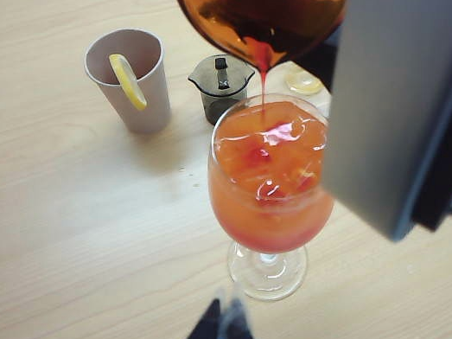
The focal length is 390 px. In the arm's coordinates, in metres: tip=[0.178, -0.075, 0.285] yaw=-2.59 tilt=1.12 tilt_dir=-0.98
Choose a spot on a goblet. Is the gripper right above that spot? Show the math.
Goblet: at (269, 208)
Where the gripper would land: below the image
Error right in the image ≈ 0.009 m
Error up in the image ≈ 0.064 m
Image right, in the arm's axes = (cos(yaw), sin(yaw)) = (cos(-2.59), sin(-2.59)) = (-0.852, -0.524)
Image up, in the arm's axes = (-sin(yaw), cos(yaw)) = (0.524, -0.852)
Move = error right · image right + error up · image up = 0.009 · (-0.852, -0.524) + 0.064 · (0.524, -0.852) = (0.026, -0.059) m
Goal = tip + move = (0.178, -0.075) + (0.026, -0.059) = (0.204, -0.134) m
Distance to move = √(0.026² + (-0.059)²) = 0.064 m
Lined up (within 0.02 m)? 0.064 ≥ 0.02, so no
